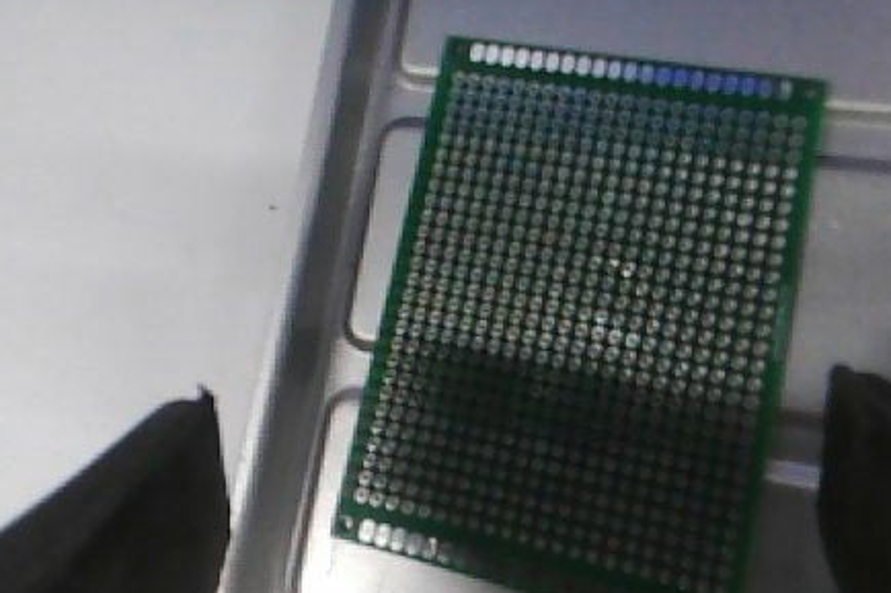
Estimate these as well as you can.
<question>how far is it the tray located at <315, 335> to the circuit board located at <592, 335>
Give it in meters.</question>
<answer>A straight line from the tray located at <315, 335> to the circuit board located at <592, 335> would be 0.045 meters long.</answer>
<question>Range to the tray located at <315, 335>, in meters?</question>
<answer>The distance between the lens and the tray located at <315, 335> is 0.161 meters.</answer>
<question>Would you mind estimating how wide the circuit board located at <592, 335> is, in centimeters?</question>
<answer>The real width of the circuit board located at <592, 335> is roughly 6.1 centimeters.</answer>
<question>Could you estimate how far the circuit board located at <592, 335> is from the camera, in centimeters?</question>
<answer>The circuit board located at <592, 335> appears at a camera distance of 15.1 centimeters.</answer>
